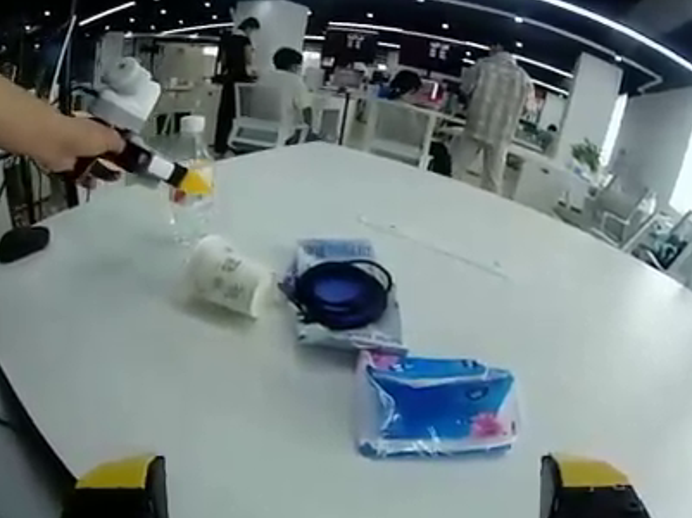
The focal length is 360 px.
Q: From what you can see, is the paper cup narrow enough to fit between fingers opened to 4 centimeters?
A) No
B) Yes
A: A) No
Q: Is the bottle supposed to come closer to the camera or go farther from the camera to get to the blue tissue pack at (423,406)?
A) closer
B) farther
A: A) closer
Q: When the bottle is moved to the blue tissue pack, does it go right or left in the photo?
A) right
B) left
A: A) right
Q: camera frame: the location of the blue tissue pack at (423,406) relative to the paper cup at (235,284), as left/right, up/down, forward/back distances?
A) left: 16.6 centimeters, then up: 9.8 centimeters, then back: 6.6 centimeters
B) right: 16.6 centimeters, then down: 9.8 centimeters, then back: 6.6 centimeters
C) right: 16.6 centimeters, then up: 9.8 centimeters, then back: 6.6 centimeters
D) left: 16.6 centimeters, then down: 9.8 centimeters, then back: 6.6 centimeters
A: B) right: 16.6 centimeters, then down: 9.8 centimeters, then back: 6.6 centimeters
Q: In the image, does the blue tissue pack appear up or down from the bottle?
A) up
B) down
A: B) down
